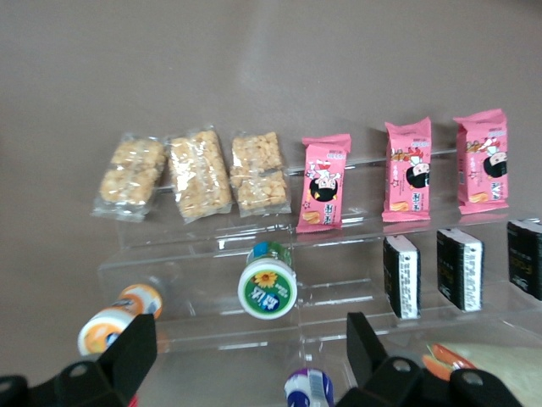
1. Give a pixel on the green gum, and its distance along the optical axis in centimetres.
column 267, row 286, 30.1 cm
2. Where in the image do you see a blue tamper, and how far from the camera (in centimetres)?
Blue tamper not visible.
